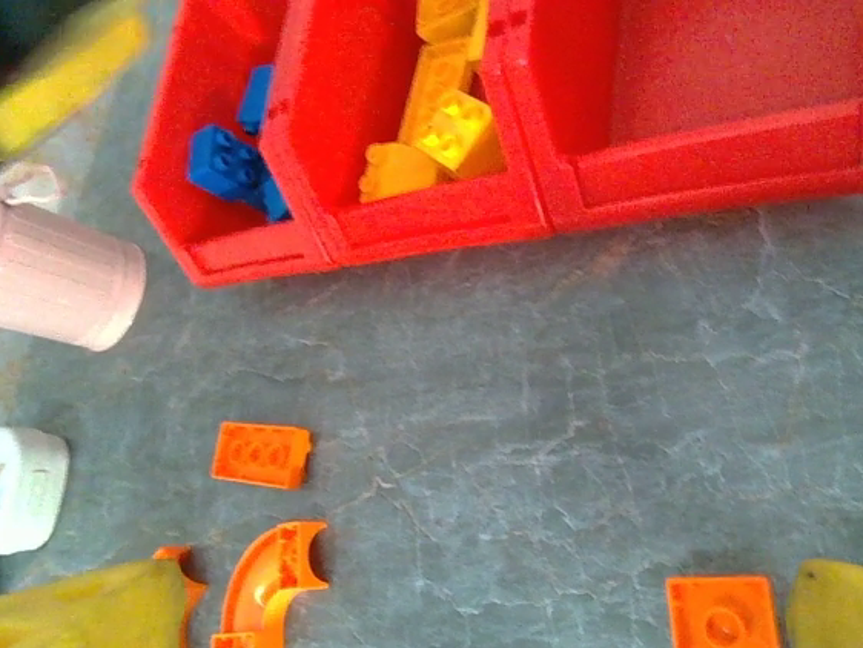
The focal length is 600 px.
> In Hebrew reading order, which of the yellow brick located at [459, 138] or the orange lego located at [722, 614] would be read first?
The orange lego
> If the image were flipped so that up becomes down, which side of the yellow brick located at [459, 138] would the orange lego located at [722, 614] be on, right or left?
Right
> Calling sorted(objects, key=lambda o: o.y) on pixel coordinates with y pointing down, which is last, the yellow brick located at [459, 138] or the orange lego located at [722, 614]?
The orange lego
